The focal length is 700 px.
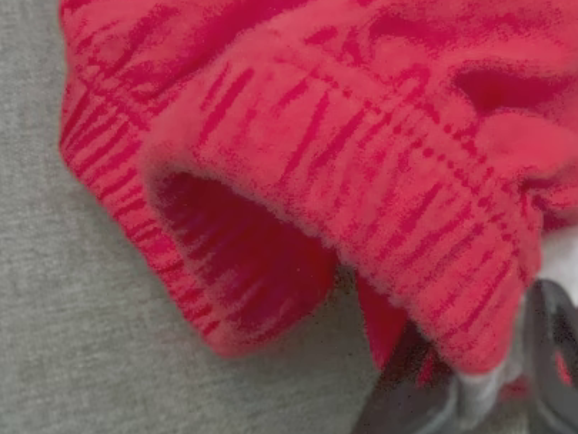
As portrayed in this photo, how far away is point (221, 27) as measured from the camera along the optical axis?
0.449 feet

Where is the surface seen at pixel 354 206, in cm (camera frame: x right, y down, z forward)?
(0.8, -0.1, 8.0)

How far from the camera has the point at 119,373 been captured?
0.417ft

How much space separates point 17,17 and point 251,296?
0.336 ft

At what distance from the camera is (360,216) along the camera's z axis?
8.0 cm

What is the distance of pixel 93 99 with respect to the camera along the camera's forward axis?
0.464 ft

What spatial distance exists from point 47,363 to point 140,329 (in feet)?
0.050

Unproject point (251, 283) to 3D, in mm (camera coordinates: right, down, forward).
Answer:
(-5, 11, 117)

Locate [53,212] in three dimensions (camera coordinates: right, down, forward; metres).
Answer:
(-0.043, -0.001, 0.147)

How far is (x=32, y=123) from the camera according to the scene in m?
0.160

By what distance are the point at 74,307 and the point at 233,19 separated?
0.195ft

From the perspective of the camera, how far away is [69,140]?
5.66 inches

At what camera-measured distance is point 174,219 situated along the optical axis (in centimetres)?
10.5

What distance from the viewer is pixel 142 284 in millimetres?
138

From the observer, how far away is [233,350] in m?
0.124

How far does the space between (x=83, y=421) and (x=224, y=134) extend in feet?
0.209
